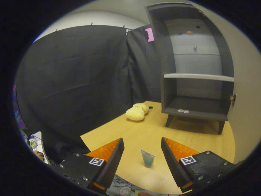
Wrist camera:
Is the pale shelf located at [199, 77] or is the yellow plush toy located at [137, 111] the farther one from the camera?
The yellow plush toy is farther.
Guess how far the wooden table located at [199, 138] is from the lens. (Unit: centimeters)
Somewhere near 28.7 cm.
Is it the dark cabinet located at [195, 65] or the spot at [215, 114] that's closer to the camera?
The spot at [215, 114] is nearer.
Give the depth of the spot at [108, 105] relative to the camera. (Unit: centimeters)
102.5 cm.
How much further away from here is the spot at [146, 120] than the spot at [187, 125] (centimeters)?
By about 15.2 cm.
